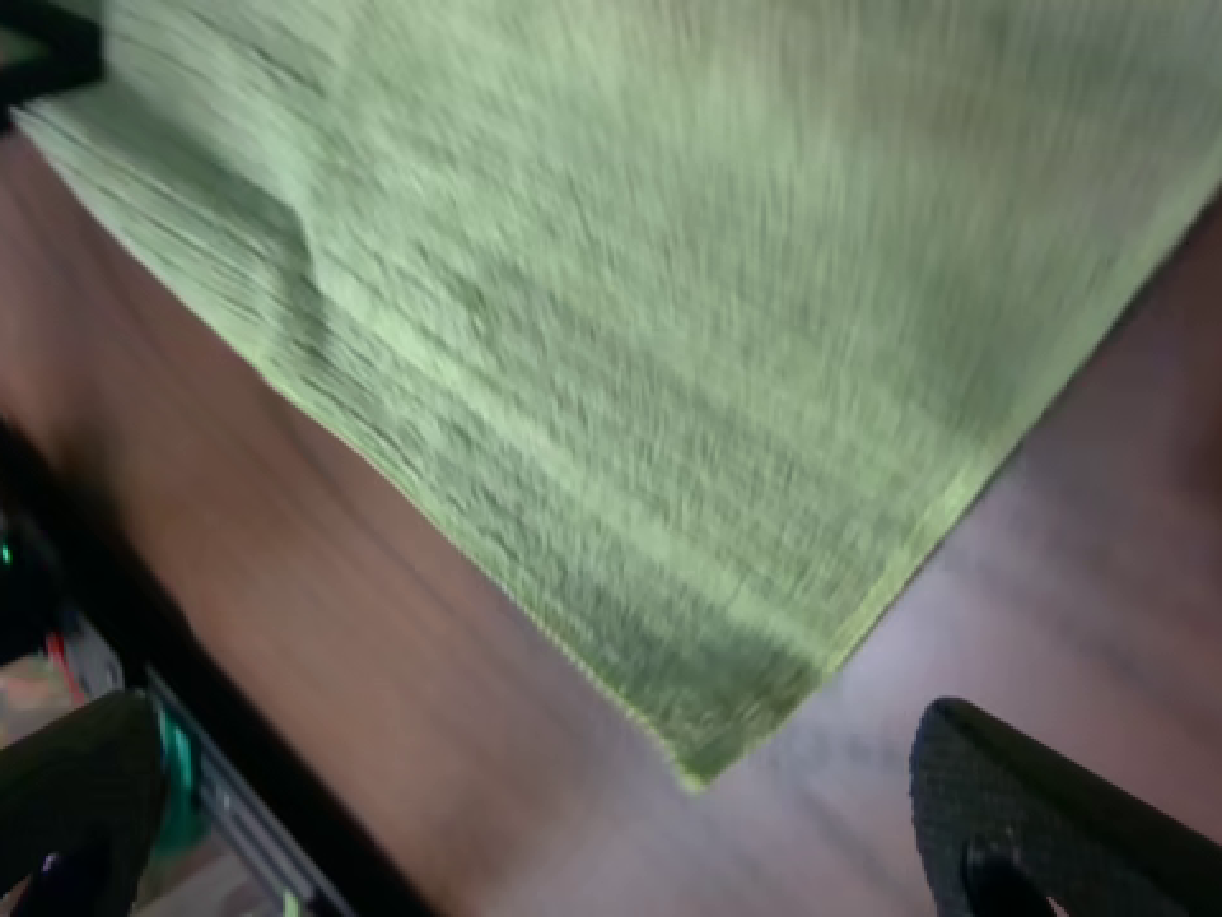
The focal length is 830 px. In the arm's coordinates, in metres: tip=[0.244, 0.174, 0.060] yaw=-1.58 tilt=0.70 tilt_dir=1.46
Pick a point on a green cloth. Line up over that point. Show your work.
Green cloth: at (681, 263)
Where the gripper would land: (790, 542)
Gap right in the image ≈ -0.025 m
Gap up in the image ≈ 0.047 m
Image right, in the arm's axes = (cos(yaw), sin(yaw)) = (cos(-1.58), sin(-1.58)) = (-0.009, -1.000)
Image up, in the arm's axes = (-sin(yaw), cos(yaw)) = (1.000, -0.009)
Move = gap right * image right + gap up * image up = -0.025 * (-0.009, -1.000) + 0.047 * (1.000, -0.009) = (0.047, 0.025) m
Target = tip + move = (0.244, 0.174) + (0.047, 0.025) = (0.291, 0.199) m
Length of the move = sqrt(0.047^2 + 0.025^2) = 0.053 m
Already lined up (within 0.02 m)? 0.053 >= 0.02, so no
